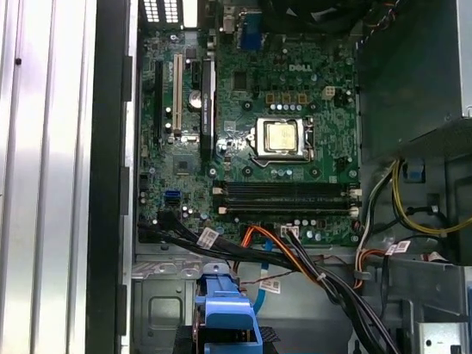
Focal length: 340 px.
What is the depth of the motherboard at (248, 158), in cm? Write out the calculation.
Real size: about 21.6 cm
Edges: (246, 226), (254, 38)
Size in the image = sqrt((254 - 246)^2 + (226 - 38)^2) = 188 px
Distance from the camera = focal length * real size / size in the image = 340 * 21.6 / 188 = 39.1 cm
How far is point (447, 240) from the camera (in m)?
0.372
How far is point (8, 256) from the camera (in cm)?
39.0
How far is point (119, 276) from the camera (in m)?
0.220
